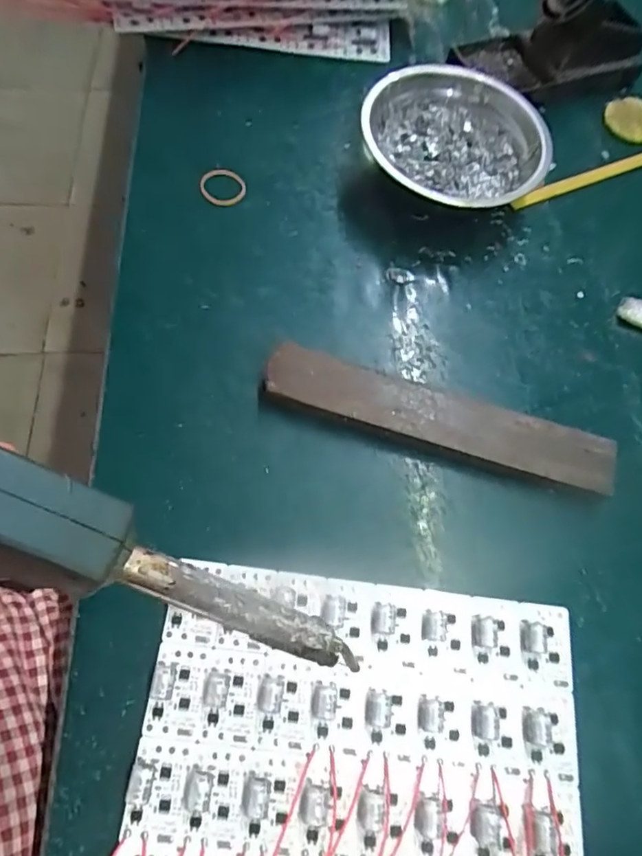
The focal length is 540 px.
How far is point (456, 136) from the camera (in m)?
0.344
